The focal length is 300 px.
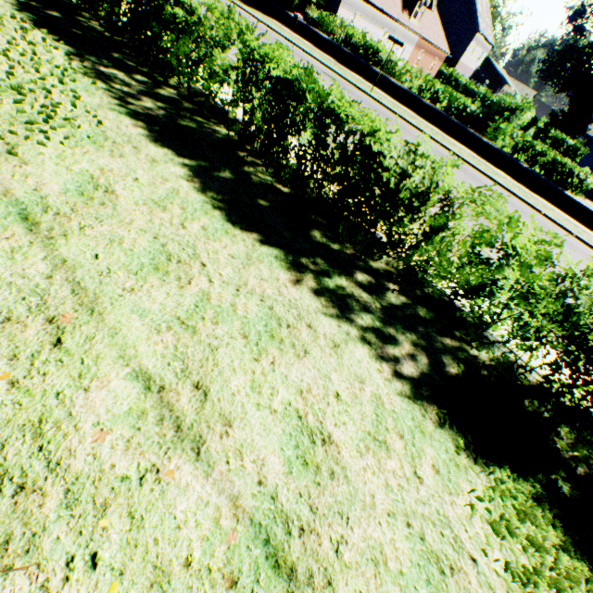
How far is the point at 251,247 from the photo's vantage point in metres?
4.23

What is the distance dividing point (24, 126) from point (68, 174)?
3.38 feet

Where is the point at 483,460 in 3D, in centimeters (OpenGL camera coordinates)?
(213, -187, -338)

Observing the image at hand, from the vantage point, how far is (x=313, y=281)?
14.0ft

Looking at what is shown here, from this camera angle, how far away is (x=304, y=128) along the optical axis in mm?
4785

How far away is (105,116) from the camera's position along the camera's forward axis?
498 centimetres

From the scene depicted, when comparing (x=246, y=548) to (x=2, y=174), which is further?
(x=2, y=174)

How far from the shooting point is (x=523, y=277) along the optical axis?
3623 mm

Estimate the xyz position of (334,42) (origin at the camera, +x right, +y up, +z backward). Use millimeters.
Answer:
(2438, 16526, -19266)

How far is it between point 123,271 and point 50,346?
3.30 feet

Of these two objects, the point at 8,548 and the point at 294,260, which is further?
the point at 294,260

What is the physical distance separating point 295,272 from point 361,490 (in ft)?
8.81

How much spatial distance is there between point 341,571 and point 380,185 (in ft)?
14.4

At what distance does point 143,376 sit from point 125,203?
2.46 m

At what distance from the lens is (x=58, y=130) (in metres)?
4.29

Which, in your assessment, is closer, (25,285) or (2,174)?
(25,285)

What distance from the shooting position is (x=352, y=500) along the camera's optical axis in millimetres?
2578

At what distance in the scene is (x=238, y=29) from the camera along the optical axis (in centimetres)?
471

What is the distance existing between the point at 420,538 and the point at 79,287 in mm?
3886

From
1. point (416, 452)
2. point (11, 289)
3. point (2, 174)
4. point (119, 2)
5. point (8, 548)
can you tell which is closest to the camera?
point (8, 548)

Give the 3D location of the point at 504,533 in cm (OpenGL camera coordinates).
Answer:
(203, -231, -289)

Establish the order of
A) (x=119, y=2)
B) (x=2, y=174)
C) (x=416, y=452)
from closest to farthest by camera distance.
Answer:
1. (x=416, y=452)
2. (x=2, y=174)
3. (x=119, y=2)

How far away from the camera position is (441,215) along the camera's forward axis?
13.0ft
